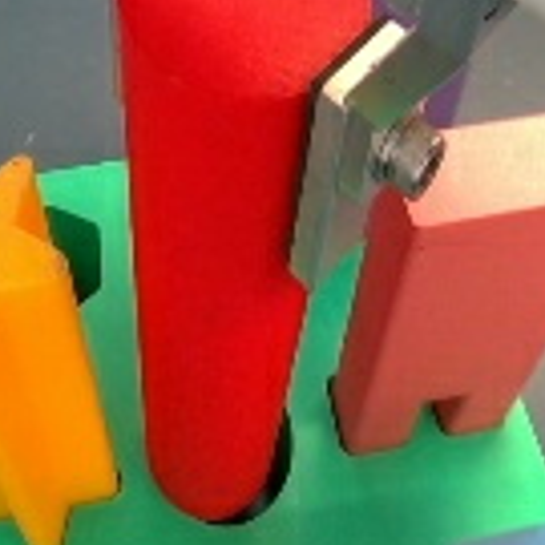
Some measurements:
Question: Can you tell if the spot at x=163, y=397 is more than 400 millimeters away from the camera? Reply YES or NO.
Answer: NO

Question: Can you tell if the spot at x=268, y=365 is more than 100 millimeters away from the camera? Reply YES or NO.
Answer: YES

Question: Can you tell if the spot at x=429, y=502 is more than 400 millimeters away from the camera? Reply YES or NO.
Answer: NO

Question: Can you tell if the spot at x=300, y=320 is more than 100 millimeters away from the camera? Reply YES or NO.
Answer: YES

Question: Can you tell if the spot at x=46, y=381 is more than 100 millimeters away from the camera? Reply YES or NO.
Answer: YES

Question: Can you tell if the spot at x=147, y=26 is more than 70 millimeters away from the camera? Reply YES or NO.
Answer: YES

